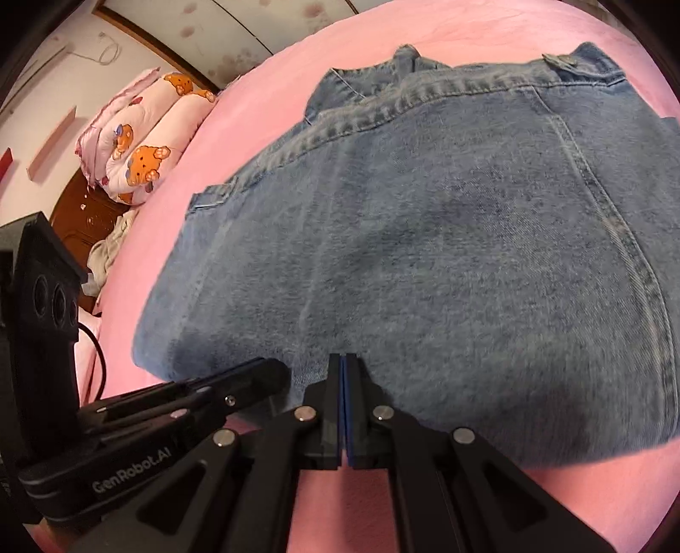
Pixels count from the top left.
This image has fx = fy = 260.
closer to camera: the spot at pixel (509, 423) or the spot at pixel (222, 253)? the spot at pixel (509, 423)
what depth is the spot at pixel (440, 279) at 11.3 cm
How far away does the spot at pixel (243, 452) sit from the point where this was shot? 6.2 cm
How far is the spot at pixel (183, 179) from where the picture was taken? 53.6 cm
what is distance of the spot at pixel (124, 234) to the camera 81.2 cm
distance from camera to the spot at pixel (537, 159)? 10.0 cm
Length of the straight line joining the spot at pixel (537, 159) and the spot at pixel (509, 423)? 13.3 cm
